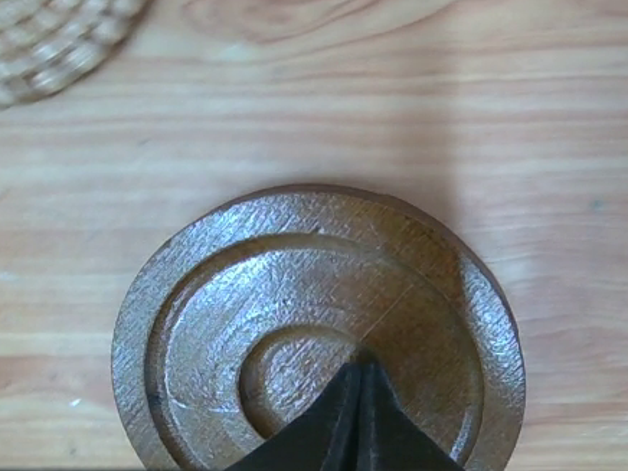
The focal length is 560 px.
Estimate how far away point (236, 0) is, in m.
0.124
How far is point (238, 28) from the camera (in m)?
0.126
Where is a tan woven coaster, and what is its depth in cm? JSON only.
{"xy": [18, 29], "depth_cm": 12.6}
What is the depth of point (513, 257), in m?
0.142
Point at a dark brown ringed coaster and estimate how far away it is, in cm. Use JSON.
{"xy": [248, 310], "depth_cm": 14.2}
